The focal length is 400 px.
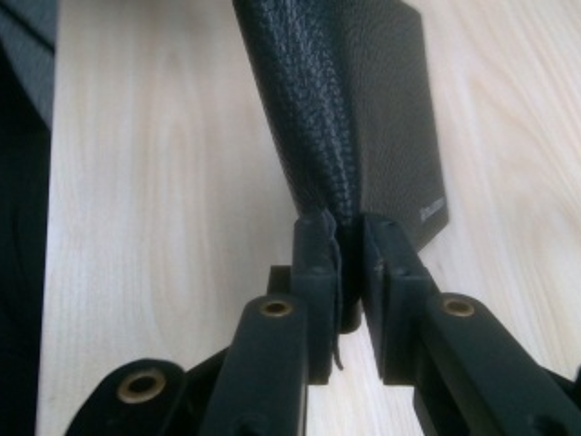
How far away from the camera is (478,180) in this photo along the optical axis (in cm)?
20.9

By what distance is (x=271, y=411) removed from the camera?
0.05 m

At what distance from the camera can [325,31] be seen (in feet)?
0.33

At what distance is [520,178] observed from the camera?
8.26 inches

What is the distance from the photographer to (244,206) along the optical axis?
0.662 ft

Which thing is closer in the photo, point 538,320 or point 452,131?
point 538,320

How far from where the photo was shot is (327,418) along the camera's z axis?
170mm

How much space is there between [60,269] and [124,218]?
0.119 ft

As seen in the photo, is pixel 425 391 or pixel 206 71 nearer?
pixel 425 391

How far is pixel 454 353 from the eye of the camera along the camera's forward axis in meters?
0.06

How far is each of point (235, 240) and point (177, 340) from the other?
0.172 feet

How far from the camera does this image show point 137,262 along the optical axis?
19.1 cm

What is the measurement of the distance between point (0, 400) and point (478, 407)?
0.761ft

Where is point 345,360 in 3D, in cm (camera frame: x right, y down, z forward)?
(2.5, 6.5, 17.8)

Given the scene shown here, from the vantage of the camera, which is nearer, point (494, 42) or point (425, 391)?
point (425, 391)

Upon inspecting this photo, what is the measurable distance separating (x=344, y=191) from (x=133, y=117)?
0.16 m

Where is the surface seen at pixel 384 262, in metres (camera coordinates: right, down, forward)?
(0.019, 0.009, 0.079)

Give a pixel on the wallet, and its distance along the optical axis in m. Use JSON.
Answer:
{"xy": [333, 100], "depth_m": 0.101}
